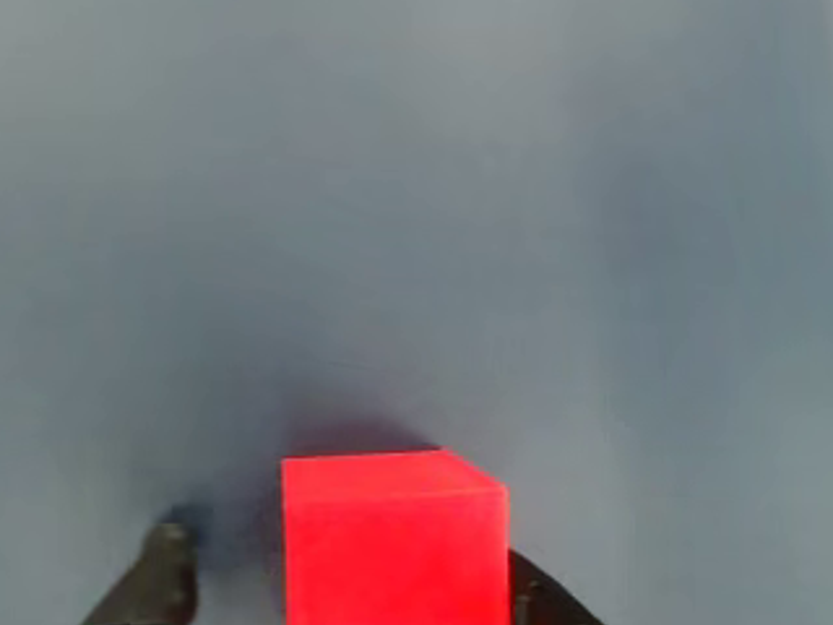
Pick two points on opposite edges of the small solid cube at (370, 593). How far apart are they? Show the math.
True size ≈ 3.7 cm
Edge pixels: (284, 596), (507, 589)
Apparent size = √((507 - 284)² + (596 - 589)²) = 223 px
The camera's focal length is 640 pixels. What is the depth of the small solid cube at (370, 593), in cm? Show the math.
Distance = focal length · true size / apparent size = 640 · 3.7 / 223 = 10.6 cm
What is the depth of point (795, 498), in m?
0.156
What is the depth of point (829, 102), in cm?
15.5
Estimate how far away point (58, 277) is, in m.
0.134
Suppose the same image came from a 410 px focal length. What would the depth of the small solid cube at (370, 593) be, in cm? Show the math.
Distance = focal length · true size / apparent size = 410 · 3.7 / 223 = 6.8 cm
